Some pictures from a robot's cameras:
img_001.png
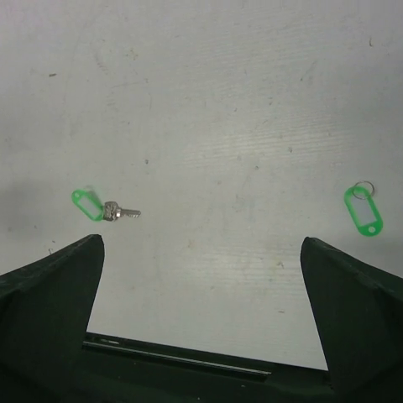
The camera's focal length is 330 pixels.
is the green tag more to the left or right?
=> right
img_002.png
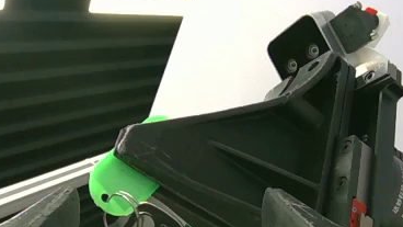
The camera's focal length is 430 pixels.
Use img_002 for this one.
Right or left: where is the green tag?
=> left
